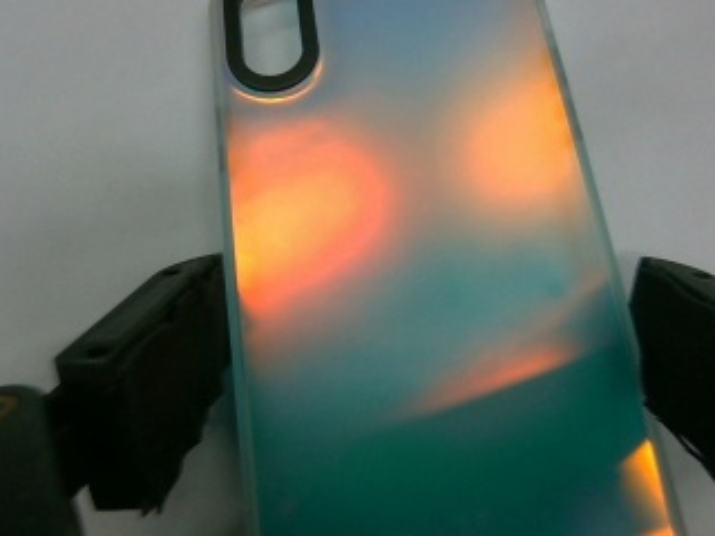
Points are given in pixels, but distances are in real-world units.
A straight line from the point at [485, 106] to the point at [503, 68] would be 0.4 inches long.
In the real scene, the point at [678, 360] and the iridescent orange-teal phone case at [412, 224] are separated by 1.9 inches, point to point.
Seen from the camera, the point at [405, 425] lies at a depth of 3.2 inches.
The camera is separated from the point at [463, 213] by 3.5 inches.
